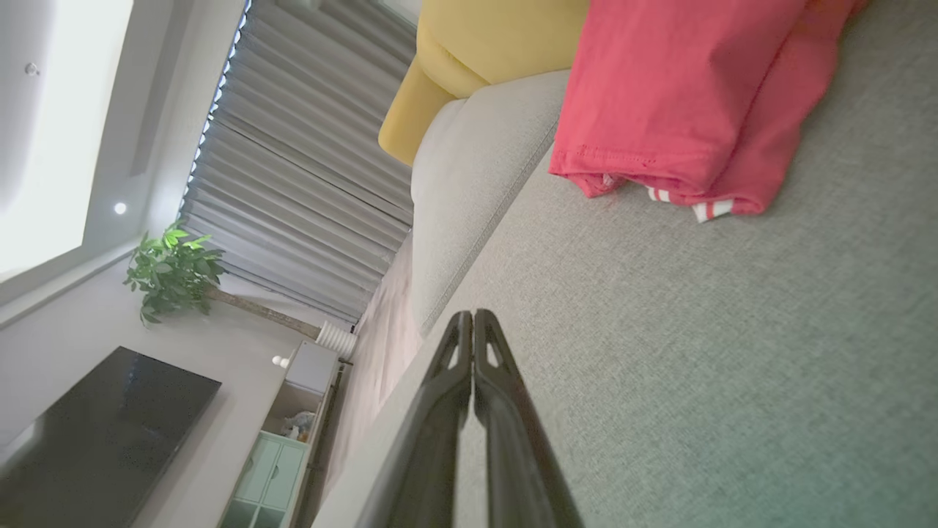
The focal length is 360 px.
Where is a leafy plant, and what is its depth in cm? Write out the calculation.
Location: (171, 268)
Edge pixels: (159, 237), (193, 310)
Size in the image = √((193 - 159)² + (310 - 237)²) = 81 px
Real size ≈ 65.3 cm
Depth = focal length × real size / size in the image = 360 × 65.3 / 81 = 290.2 cm
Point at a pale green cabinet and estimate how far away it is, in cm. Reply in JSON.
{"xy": [286, 448], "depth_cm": 220.6}
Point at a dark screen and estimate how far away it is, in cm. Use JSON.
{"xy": [94, 433], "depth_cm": 190.2}
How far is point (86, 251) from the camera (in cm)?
278.7
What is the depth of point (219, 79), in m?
2.918
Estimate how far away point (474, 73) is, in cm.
144.9
